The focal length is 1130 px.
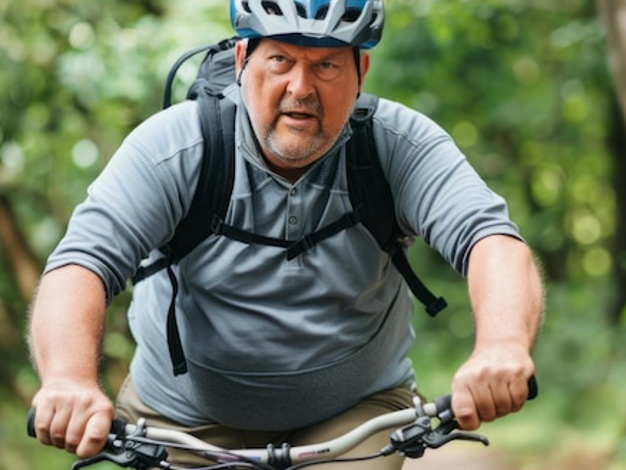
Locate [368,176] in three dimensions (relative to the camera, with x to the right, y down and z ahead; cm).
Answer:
(17, -17, 339)

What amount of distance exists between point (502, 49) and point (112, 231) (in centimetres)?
870

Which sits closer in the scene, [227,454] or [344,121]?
[227,454]

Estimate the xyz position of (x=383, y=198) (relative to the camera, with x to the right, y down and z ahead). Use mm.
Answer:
(210, -109, 3386)

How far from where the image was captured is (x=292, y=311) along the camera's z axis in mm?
3355

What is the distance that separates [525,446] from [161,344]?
682cm

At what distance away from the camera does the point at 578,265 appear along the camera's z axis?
25759 millimetres

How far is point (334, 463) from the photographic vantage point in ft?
10.5

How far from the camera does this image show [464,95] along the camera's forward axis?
12.6 m

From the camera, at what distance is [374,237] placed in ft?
11.1

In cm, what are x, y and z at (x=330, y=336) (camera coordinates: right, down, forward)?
(5, 30, 339)

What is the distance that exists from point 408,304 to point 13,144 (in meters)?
8.21

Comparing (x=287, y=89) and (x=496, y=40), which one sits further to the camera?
(x=496, y=40)

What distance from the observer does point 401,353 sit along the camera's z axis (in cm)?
371

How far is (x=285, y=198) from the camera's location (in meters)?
3.34

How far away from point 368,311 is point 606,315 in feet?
33.3

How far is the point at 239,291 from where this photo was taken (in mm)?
3343

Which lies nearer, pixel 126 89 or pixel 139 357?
pixel 139 357

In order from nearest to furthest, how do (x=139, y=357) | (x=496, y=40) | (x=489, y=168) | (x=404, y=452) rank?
(x=404, y=452), (x=139, y=357), (x=496, y=40), (x=489, y=168)

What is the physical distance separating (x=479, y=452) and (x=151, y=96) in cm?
463

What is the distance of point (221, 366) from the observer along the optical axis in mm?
3501

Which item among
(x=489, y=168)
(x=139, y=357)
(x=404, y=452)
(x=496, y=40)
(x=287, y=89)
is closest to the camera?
(x=404, y=452)

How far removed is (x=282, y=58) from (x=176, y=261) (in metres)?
0.68
